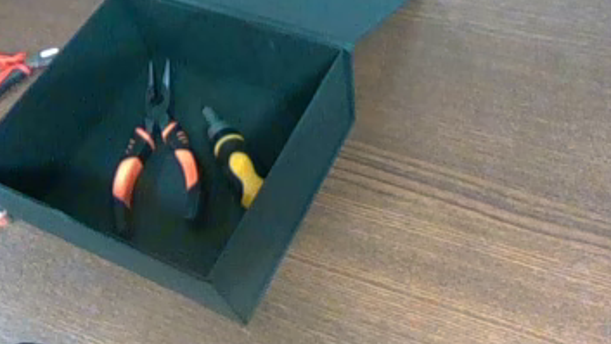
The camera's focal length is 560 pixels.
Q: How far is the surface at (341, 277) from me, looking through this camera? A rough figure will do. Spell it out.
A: Three hundred eighty-three millimetres.
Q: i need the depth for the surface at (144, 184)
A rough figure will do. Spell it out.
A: Four hundred thirty-five millimetres.
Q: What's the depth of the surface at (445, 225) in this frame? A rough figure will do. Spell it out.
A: Three hundred ninety-two millimetres.
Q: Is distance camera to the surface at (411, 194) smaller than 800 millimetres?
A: Yes.
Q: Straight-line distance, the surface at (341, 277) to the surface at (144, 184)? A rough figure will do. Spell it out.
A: One hundred sixty-nine millimetres.
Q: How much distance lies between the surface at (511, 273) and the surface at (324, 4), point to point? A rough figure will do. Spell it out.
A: Two hundred forty-one millimetres.
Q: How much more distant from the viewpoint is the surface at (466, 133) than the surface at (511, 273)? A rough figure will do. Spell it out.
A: Fifty-nine millimetres.
